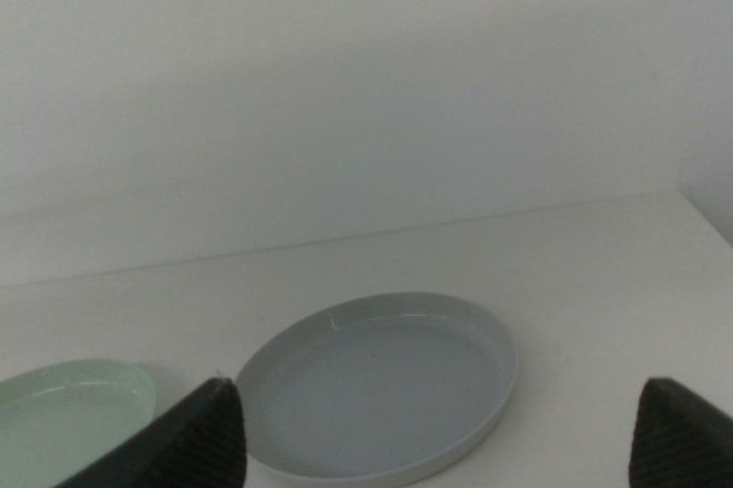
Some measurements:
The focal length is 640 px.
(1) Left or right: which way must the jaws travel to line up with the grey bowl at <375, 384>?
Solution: Left, judging by the image.
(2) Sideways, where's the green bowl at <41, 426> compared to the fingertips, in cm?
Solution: Roughly 25.1 centimeters to the left.
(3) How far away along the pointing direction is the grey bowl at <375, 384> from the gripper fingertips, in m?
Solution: 0.268 meters.
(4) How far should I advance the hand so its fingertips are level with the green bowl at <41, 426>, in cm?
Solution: Something like 26.7 centimeters.
